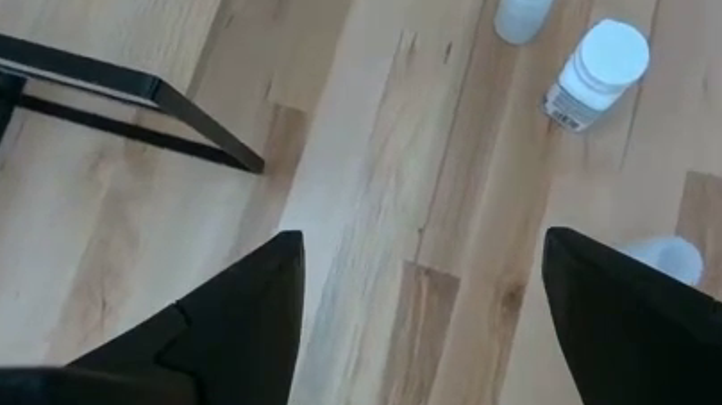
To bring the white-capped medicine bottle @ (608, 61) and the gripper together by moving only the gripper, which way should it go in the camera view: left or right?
Right
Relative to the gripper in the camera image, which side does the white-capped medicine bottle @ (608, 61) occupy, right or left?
Right
